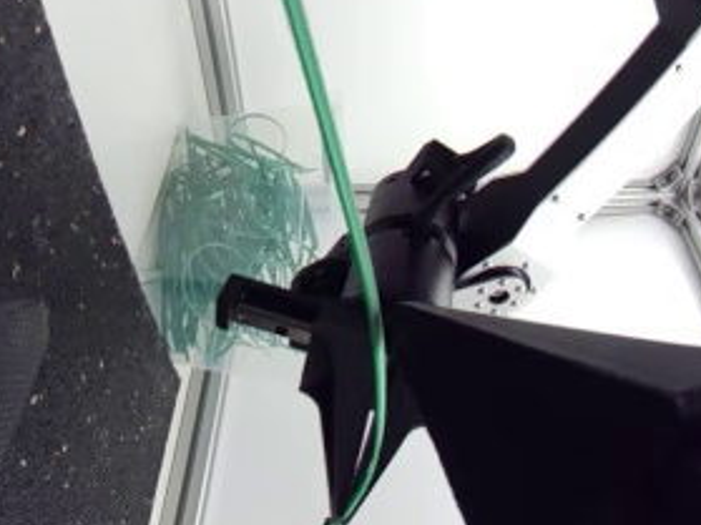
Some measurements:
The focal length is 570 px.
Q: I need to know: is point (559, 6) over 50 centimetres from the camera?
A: Yes
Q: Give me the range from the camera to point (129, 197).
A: Around 43.3 centimetres
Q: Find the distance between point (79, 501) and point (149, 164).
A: Around 29.6 centimetres
